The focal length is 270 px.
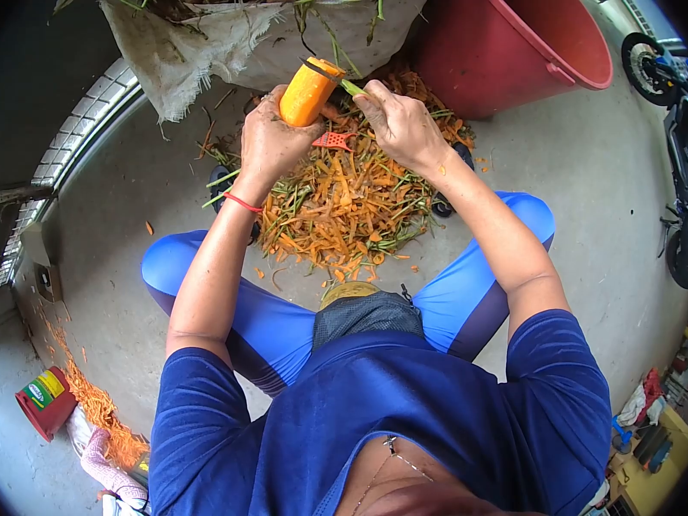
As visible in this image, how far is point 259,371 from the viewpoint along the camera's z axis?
0.391m

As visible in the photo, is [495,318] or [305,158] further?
[305,158]

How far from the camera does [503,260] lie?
294mm

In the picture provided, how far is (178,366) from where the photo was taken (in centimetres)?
21.1

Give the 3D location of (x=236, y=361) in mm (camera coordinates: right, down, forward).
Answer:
(-176, 171, 387)

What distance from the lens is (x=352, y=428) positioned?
195 millimetres

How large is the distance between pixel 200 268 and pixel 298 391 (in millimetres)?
174

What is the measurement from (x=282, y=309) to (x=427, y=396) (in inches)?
11.67

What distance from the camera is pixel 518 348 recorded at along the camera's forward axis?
0.746ft

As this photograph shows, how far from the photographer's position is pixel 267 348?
39.3 centimetres

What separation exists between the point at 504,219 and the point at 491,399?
205 mm

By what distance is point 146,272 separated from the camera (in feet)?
1.000

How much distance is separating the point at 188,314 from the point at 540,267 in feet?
1.412

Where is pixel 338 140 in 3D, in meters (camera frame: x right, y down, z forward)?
(-0.014, -0.312, 0.654)

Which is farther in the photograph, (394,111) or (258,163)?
(258,163)

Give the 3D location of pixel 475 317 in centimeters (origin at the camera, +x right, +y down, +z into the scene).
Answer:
(21.8, 9.8, 39.0)

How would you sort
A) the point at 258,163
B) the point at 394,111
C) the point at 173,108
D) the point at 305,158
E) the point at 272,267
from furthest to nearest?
the point at 272,267, the point at 305,158, the point at 173,108, the point at 258,163, the point at 394,111

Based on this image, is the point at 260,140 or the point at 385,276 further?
the point at 385,276

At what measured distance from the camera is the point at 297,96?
0.803 feet

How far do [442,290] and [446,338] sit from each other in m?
0.086

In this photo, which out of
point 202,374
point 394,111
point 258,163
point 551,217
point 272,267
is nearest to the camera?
point 202,374

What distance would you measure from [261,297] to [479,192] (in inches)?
13.86

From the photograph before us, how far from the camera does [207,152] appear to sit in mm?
721
